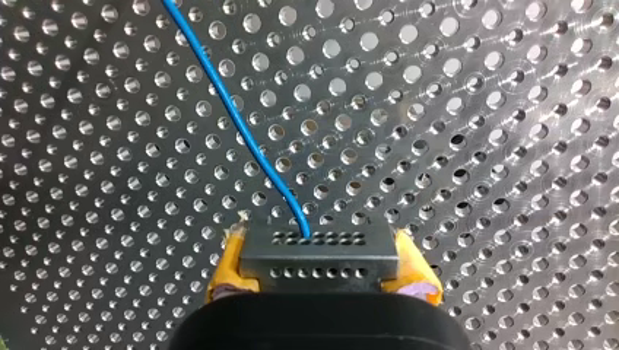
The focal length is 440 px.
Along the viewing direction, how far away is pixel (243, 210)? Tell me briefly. 27.9 centimeters or so.
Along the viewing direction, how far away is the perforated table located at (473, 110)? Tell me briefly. 23.3 centimeters or so.
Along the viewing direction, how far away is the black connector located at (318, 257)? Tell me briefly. 12.1 centimeters or so.
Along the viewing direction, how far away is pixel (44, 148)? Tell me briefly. 28.6 centimeters or so.
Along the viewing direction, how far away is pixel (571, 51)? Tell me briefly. 21.6 centimeters or so.
